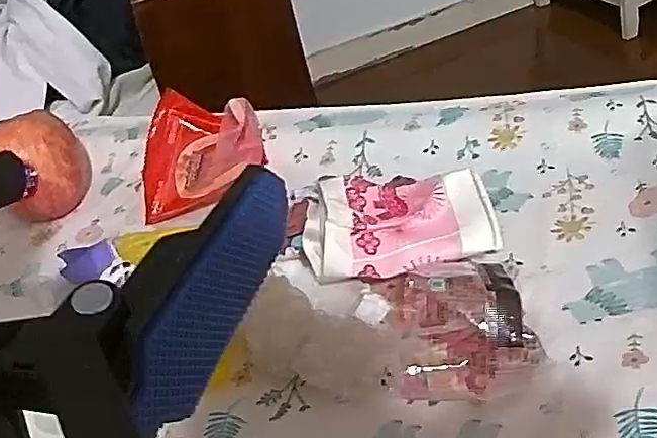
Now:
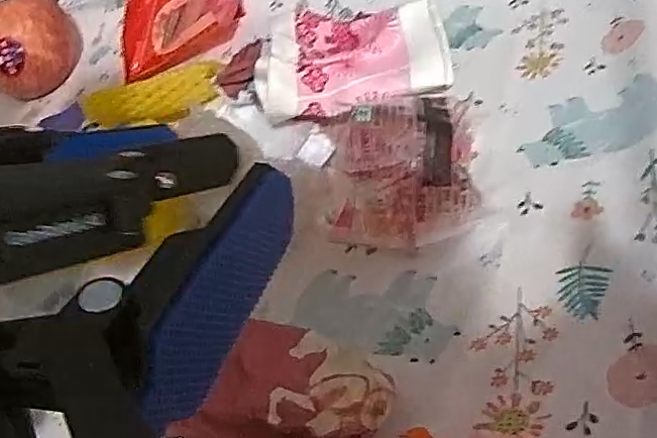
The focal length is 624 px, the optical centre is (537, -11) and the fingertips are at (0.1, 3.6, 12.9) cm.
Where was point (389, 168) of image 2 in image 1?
[458, 331]
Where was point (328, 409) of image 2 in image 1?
out of view
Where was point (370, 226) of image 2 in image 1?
[432, 381]
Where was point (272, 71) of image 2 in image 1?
[329, 234]
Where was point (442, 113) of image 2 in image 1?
[505, 281]
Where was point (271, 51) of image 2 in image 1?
[327, 216]
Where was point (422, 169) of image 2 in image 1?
[494, 334]
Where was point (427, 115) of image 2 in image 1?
[493, 284]
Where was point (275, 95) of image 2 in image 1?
[331, 257]
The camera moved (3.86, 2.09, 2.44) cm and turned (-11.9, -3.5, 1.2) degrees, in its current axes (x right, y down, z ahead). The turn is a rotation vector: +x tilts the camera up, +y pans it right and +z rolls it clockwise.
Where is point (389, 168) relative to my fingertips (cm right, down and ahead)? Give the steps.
Same point in image 1: (458, 331)
Lens distortion: large, but it mostly cancels out here
Corrected for the turn = (458, 331) rotated by (11.9, 3.5, -1.2) degrees = (507, 177)
Shift in x = 507 - 389 = 118 px
Pixels from centre = 507 - 537 = -30 px
Depth = (focal length * move right - pixels from centre * move ahead) / shift = (624 * 3.86 - (-30) * 2.44) / 118 = (2408.64 - (-73.2)) / 118 = 2481.84 / 118 = 21.0 cm
Right of the camera ~ -5.2 cm
Down from the camera ~ 6.3 cm
Offset = (right, down, depth) - fingertips = (-5.2, 6.3, 21.0) - (0.1, 3.6, 12.9) = (-5.3, 2.7, 8.1) cm
Would closing now pinch that exact spot? no
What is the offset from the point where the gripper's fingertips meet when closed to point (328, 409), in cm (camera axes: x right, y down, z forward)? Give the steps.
Same point in image 1: out of view, so can't triangulate
Depth ~ 14.2 cm
Right of the camera ~ -6.0 cm
Down from the camera ~ 12.1 cm
Offset = (right, down, depth) - fingertips = (-6.0, 12.1, 14.2) - (0.1, 3.6, 12.9) = (-6.1, 8.5, 1.3) cm
Would closing now pinch that exact spot? no
